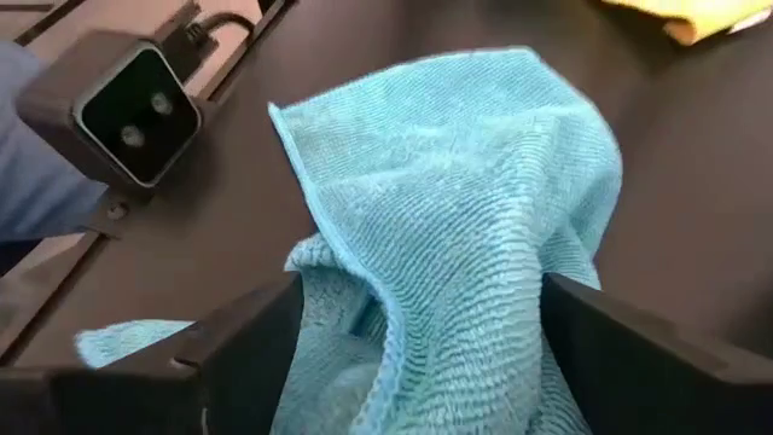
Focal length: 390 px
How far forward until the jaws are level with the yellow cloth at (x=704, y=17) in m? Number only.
0.136
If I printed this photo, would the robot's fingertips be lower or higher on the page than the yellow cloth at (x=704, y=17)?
lower
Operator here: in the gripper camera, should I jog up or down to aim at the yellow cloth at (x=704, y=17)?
up
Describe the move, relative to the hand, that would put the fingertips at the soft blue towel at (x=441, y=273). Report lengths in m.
right: 0.002; up: 0.013; back: 0.016
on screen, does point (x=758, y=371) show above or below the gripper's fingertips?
below
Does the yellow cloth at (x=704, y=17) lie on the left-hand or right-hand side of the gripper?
right
